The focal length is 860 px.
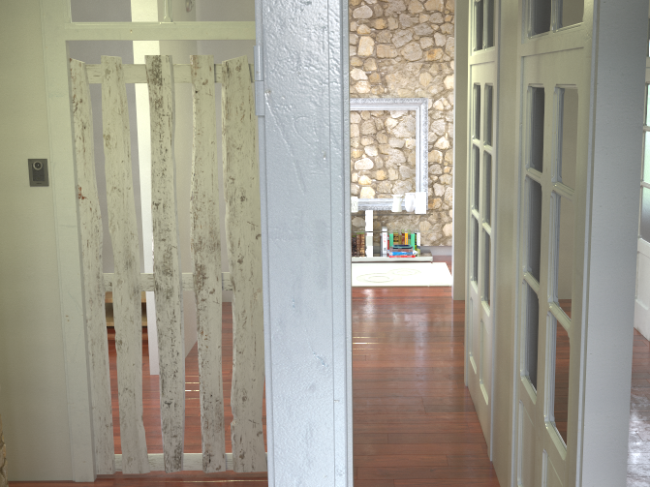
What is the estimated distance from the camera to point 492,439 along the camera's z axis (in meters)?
4.49

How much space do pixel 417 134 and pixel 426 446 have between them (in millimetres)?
5372

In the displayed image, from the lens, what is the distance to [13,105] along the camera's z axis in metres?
4.11

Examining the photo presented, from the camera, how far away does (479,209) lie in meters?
4.96

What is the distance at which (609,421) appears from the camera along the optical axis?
2557 millimetres

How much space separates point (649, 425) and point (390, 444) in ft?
5.03

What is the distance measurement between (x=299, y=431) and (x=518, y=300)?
8.20ft

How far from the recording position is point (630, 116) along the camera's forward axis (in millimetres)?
2386

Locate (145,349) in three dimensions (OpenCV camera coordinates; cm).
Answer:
(-135, 80, 659)

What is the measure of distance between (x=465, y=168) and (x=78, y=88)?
167 inches

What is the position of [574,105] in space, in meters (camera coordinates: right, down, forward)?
(2.21, -1.23, 7.45)

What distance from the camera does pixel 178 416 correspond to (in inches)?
173

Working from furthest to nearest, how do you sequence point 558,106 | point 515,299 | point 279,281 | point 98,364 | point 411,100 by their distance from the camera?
point 411,100
point 98,364
point 515,299
point 558,106
point 279,281

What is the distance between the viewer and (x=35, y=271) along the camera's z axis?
14.0ft

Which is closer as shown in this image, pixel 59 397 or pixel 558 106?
pixel 558 106

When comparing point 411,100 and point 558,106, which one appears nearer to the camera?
point 558,106

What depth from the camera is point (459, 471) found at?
441 centimetres

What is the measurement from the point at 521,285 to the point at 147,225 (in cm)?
301

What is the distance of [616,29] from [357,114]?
7291 millimetres

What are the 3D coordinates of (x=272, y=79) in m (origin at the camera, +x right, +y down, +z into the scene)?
(-0.07, -0.24, 1.23)

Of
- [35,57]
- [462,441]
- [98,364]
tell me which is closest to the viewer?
[35,57]

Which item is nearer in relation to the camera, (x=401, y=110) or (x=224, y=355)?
(x=224, y=355)

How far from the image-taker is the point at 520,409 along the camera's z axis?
3.69m
